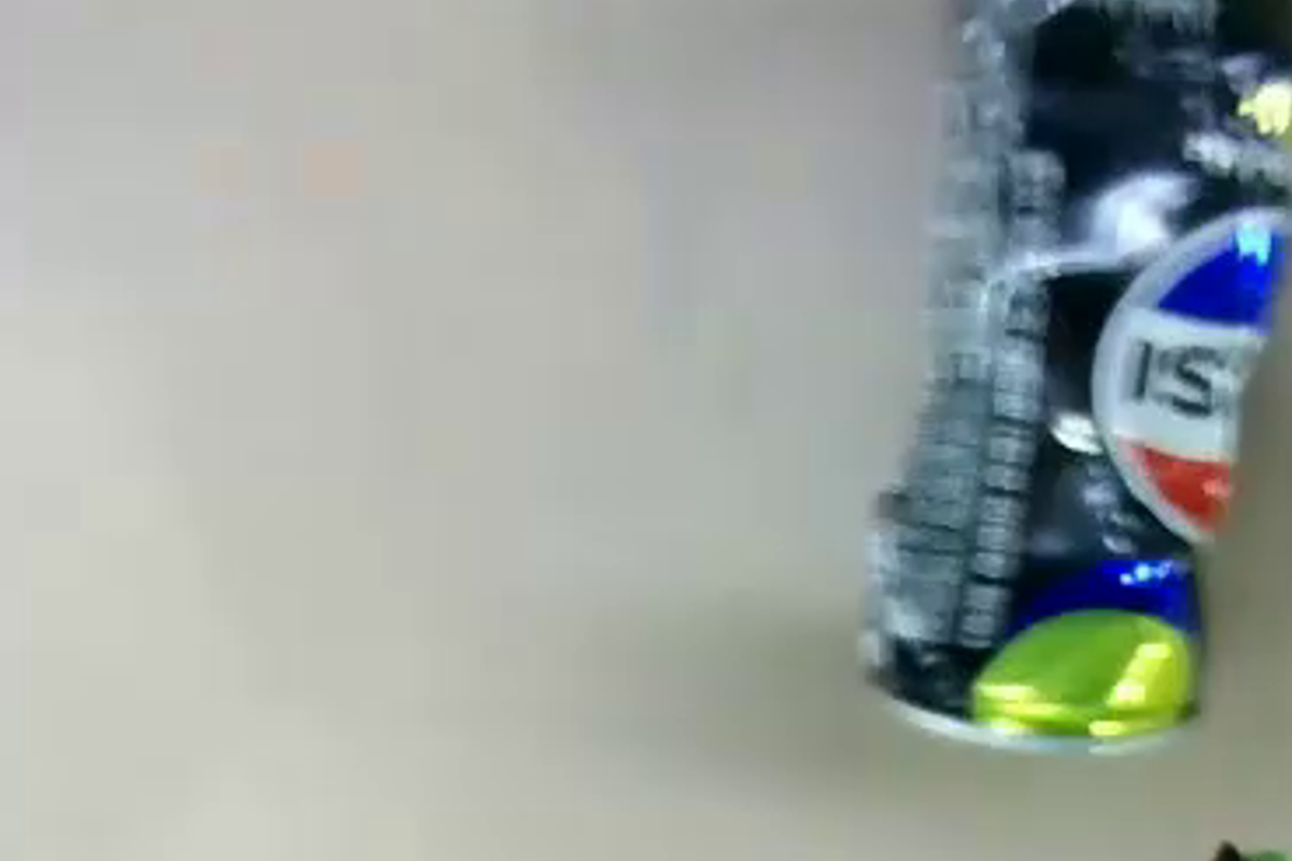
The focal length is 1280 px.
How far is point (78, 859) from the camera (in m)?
0.30
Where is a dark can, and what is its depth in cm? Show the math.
Position in the image: (1090, 502)
Endpoints: (927, 305), (1263, 356)
Span in the image = √((1263 - 927)² + (356 - 305)²) = 340 px
Actual span ≈ 4.6 cm
Distance from the camera = focal length × actual span / span in the image = 1280 × 4.6 / 340 = 17.3 cm
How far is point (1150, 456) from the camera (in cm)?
16.3
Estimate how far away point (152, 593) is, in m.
0.27
